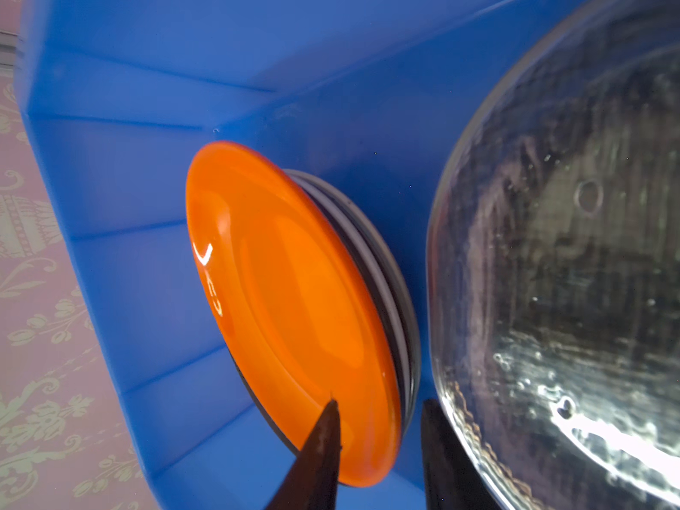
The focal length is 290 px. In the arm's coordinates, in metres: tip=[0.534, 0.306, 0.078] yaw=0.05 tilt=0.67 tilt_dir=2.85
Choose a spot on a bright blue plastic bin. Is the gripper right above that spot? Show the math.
Bright blue plastic bin: at (149, 93)
Where the gripper would land: (395, 400)
Offset right in the image ≈ -0.137 m
Offset up in the image ≈ 0.108 m
Image right, in the arm's axes = (cos(yaw), sin(yaw)) = (cos(0.05), sin(0.05)) = (0.999, 0.050)
Image up, in the arm's axes = (-sin(yaw), cos(yaw)) = (-0.050, 0.999)
Move = offset right · image right + offset up · image up = -0.137 · (0.999, 0.050) + 0.108 · (-0.050, 0.999) = (-0.142, 0.101) m
New position = tip + move = (0.534, 0.306) + (-0.142, 0.101) = (0.392, 0.407) m
Length of the move = √((-0.142)² + 0.101²) = 0.174 m
Lined up (within 0.02 m)? 0.174 ≥ 0.02, so no
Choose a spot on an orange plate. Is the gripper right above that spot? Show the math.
Orange plate: at (292, 307)
Where the gripper would land: (395, 400)
Offset right in the image ≈ -0.079 m
Offset up in the image ≈ 0.007 m
Image right, in the arm's axes = (cos(yaw), sin(yaw)) = (cos(0.05), sin(0.05)) = (0.999, 0.050)
Image up, in the arm's axes = (-sin(yaw), cos(yaw)) = (-0.050, 0.999)
Move = offset right · image right + offset up · image up = -0.079 · (0.999, 0.050) + 0.007 · (-0.050, 0.999) = (-0.079, 0.003) m
New position = tip + move = (0.534, 0.306) + (-0.079, 0.003) = (0.455, 0.309) m
Length of the move = √((-0.079)² + 0.003²) = 0.079 m
Lined up (within 0.02 m)? 0.079 ≥ 0.02, so no
